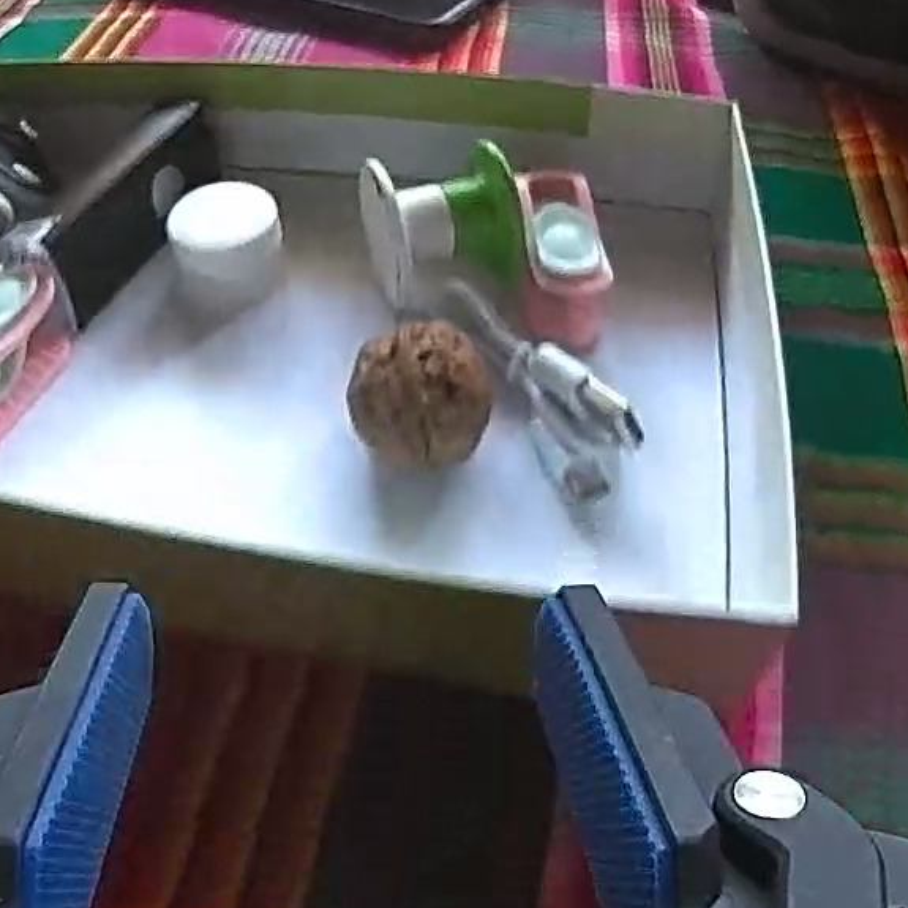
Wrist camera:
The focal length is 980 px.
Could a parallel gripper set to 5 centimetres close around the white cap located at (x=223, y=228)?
Yes
